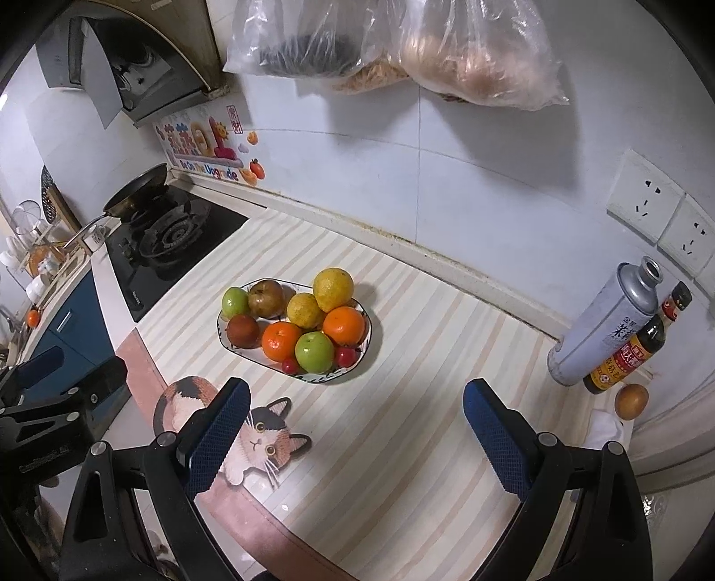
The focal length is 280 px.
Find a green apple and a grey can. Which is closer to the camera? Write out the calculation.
Green apple: pixel (313, 347), depth ≈ 36.4 cm
Grey can: pixel (564, 359), depth ≈ 31.9 cm
Depths: 31.9 < 36.4
Closer: grey can
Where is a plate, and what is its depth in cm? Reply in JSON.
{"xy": [257, 355], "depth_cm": 41.5}
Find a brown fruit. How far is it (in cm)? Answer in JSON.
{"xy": [241, 331], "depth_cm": 40.3}
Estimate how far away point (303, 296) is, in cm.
42.3
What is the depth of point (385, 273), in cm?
51.1
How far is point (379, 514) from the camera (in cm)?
27.9
